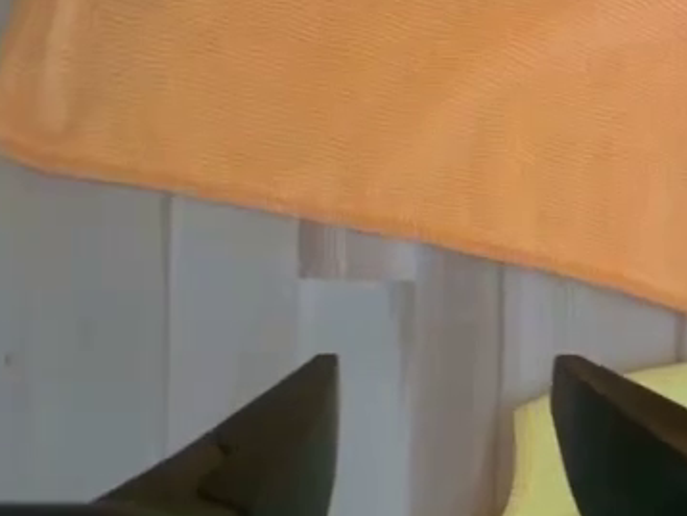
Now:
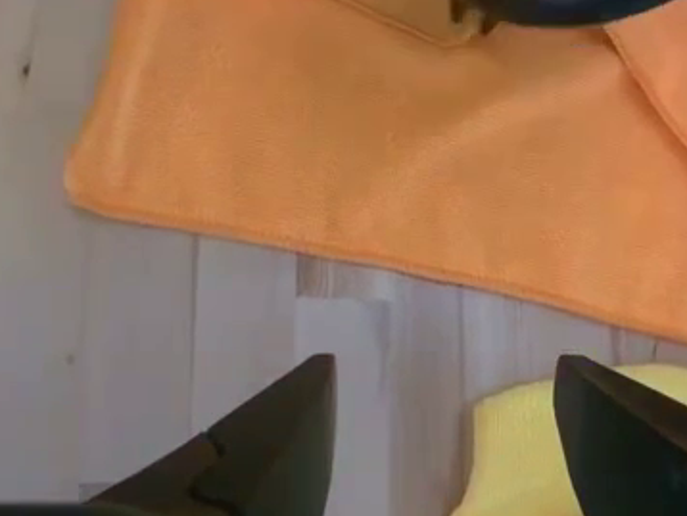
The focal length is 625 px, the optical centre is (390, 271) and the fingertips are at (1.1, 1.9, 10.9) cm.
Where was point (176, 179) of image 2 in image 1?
[137, 120]
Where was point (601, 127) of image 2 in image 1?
out of view
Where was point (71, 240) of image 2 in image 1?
out of view
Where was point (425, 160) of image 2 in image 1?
[464, 99]
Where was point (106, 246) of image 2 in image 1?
[46, 208]
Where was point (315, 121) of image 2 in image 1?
[323, 43]
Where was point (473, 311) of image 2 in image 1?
[515, 294]
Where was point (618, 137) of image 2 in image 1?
out of view
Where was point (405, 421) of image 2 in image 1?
[431, 428]
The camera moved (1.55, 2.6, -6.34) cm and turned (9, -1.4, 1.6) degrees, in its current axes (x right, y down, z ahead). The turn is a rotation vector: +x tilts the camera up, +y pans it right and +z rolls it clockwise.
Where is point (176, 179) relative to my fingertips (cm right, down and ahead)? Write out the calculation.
Match in image 1: (137, 120)
Lens distortion: small
With the camera's turn undone = (137, 120) rotated by (-9, 1.4, -1.6) degrees = (158, 228)
Disparity in y = 228 − 179 = 49 px
Pixels from centre = 228 − 271 = -43 px
Depth = (focal length × move down − pixels from centre × move ahead) ÷ disparity = (625 × 2.6 − (-43) × (-6.34)) ÷ 49 = (1625 − 272.62) ÷ 49 = 1352.38 ÷ 49 = 27.6 cm
Right of the camera = (x − centre x) × depth ÷ focal length = (176 − 390) × 27.6 ÷ 625 = -9.5 cm
Down from the camera = (y − centre y) × depth ÷ focal length = (179 − 271) × 27.6 ÷ 625 = -4.1 cm
From the fingertips = (right, down, depth) − fingertips = (-9.5, -4.1, 27.6) − (1.1, 1.9, 10.9) = (-10.6, -6.0, 16.7) cm
Between the fingers? no
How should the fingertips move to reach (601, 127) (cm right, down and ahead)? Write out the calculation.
Match in image 1: out of view, so can't triangulate
Depth ≈ 32.4 cm
Right of the camera = (x − centre x) × depth ÷ focal length = (601 − 390) × 32.4 ÷ 625 = 10.9 cm
Down from the camera = (y − centre y) × depth ÷ focal length = (127 − 271) × 32.4 ÷ 625 = -7.5 cm
From the fingertips = (right, down, depth) − fingertips = (10.9, -7.5, 32.4) − (1.1, 1.9, 10.9) = (9.8, -9.4, 21.5) cm
Between the fingers? no
